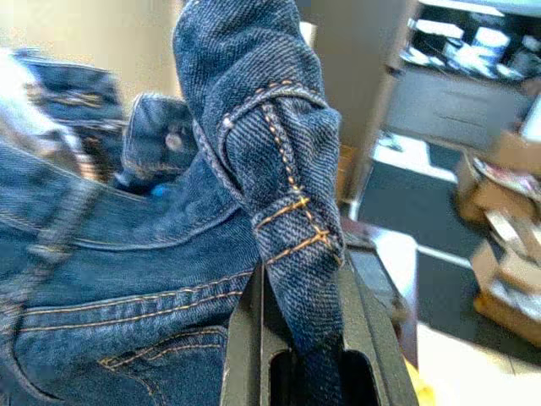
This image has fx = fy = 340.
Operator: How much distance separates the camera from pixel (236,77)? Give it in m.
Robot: That's 0.084 meters.
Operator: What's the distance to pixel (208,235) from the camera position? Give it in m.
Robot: It's 0.125 meters away.
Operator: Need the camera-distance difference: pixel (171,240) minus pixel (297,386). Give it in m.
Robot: 0.065 meters farther.
